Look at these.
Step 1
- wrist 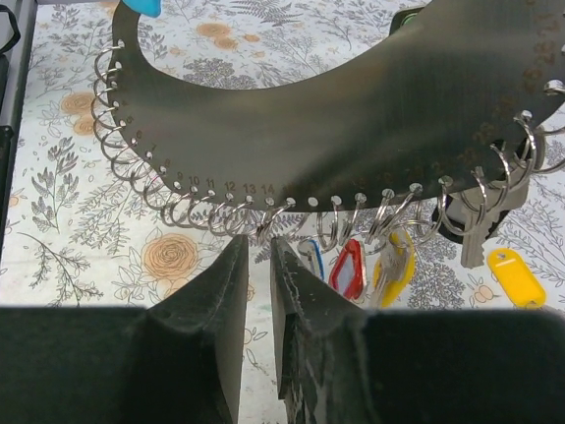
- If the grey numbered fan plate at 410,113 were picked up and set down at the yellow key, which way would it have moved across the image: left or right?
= right
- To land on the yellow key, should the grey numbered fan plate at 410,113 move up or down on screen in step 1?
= down
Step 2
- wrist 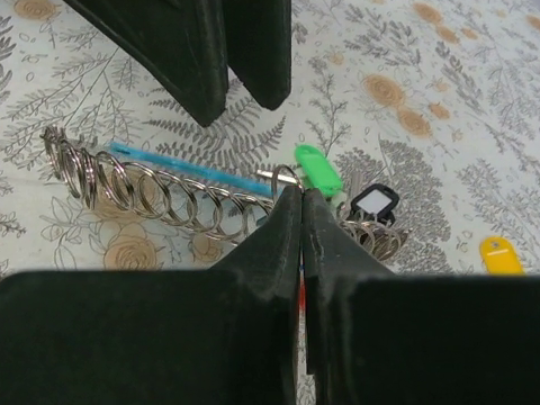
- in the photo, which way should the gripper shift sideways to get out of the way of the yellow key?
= left
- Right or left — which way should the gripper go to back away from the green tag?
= left
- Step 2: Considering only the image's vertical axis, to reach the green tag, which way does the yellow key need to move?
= up
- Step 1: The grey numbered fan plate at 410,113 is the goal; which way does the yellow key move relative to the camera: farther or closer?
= closer
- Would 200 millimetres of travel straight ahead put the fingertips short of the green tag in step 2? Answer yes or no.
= No.
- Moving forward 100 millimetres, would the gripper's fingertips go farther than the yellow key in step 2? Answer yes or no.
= Yes.
